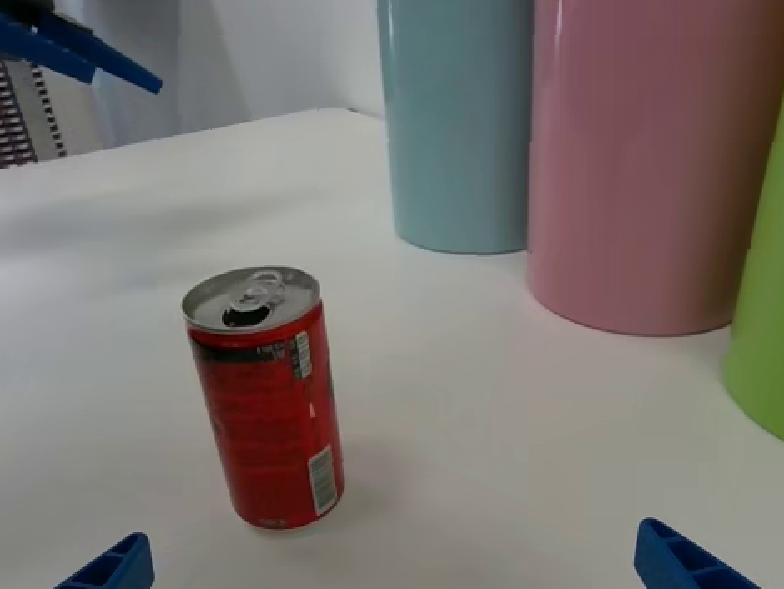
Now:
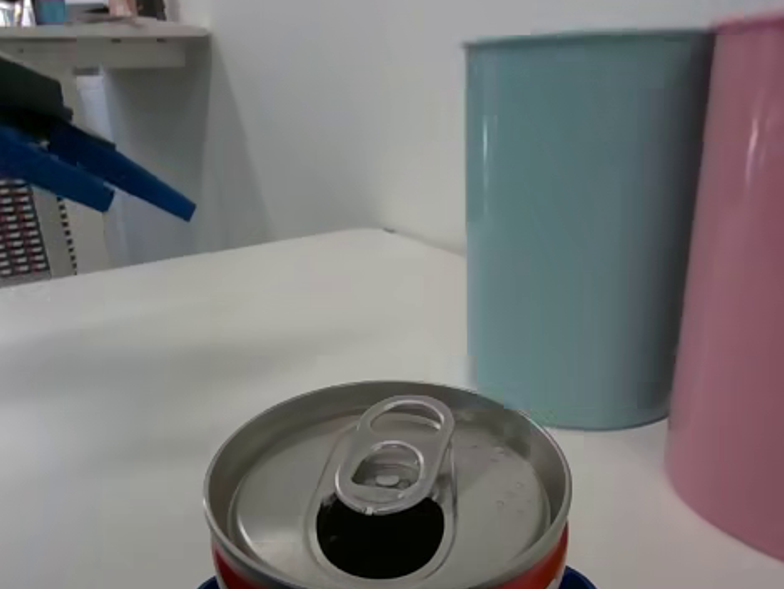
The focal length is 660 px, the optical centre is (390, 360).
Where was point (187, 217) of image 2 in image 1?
[156, 92]
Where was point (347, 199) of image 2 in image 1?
[315, 81]
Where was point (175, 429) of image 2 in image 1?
[160, 266]
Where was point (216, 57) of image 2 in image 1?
out of view
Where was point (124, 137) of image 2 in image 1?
[99, 19]
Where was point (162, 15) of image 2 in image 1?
out of view
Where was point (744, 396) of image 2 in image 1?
[562, 211]
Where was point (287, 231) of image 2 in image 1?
[263, 115]
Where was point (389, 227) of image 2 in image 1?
[352, 107]
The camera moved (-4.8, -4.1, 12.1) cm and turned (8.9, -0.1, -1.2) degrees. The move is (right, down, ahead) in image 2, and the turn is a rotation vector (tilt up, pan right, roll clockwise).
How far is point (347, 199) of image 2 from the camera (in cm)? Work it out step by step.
Match in image 1: (315, 81)
Lens distortion: small
Corrected for the turn = (315, 81) rotated by (-8.9, 0.1, 1.2) degrees = (324, 194)
Disparity in x = 324 - 347 = -23 px
Pixels from centre = 324 - 390 = -66 px
Depth = (focal length * move right - pixels from centre * move ahead) / disparity = (660 * (-4.8) - (-66) * 12.1) / (-23) = (-3168 - (-798.6)) / (-23) = -2369.4 / (-23) = 103.0 cm
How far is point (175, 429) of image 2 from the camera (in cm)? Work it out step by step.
Match in image 1: (160, 266)
Lens distortion: small
Corrected for the turn = (160, 266) rotated by (-8.9, 0.1, 1.2) degrees = (165, 364)
Disparity in y = 364 - 429 = -65 px
Pixels from centre = 364 - 360 = 4 px
Depth = (focal length * move down - pixels from centre * move ahead) / disparity = (660 * (-4.1) - 4 * 12.1) / (-65) = (-2706 - 48.4) / (-65) = -2754.4 / (-65) = 42.4 cm
